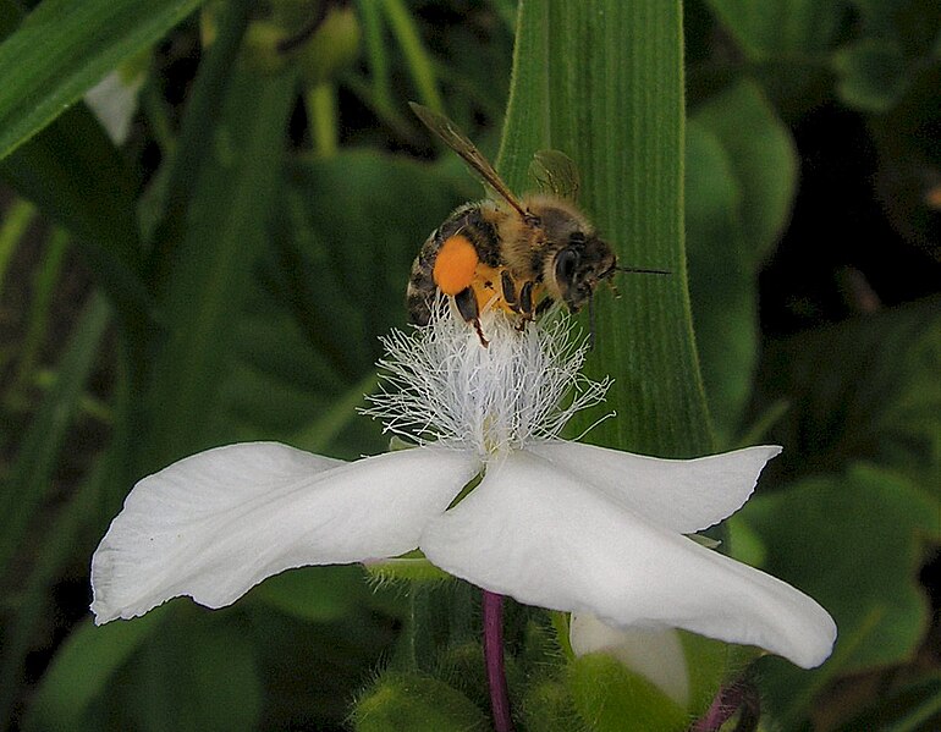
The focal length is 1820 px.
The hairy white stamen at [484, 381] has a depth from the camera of 11 centimeters.
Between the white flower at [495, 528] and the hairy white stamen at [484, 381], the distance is 2 centimeters.
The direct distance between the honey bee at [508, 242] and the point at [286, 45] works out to 5 centimeters.
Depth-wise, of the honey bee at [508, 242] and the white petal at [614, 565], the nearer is the white petal.
